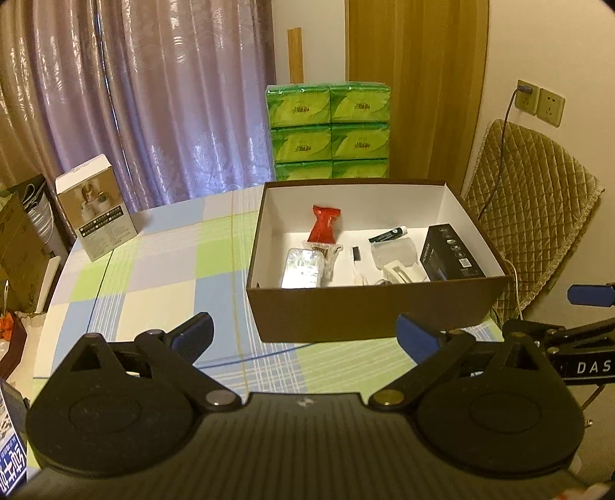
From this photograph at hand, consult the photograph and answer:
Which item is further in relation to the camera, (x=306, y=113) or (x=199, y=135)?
(x=199, y=135)

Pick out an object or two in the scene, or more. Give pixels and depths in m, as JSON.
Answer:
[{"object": "brown box", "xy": [376, 311], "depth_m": 0.340}]

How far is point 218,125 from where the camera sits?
4.390 feet

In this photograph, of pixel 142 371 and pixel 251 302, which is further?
pixel 251 302

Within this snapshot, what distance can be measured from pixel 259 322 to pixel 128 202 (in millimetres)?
1409

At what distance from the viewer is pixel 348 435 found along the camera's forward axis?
48mm

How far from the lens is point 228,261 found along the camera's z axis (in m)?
0.521

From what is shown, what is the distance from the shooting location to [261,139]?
4.690 feet

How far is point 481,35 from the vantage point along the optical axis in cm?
58.1

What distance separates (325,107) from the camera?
1.817ft

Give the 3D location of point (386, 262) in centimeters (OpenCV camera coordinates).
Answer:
(14.0, 2.8, 48.2)

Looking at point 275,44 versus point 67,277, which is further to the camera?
point 275,44

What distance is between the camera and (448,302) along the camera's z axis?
33.5 centimetres

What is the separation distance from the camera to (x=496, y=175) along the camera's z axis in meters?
0.721

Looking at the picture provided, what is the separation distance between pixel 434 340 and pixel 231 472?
85 millimetres

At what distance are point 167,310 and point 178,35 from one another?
1.284m

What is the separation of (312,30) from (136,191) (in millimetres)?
1193

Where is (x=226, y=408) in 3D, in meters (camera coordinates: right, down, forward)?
(-0.018, 0.037, 0.056)
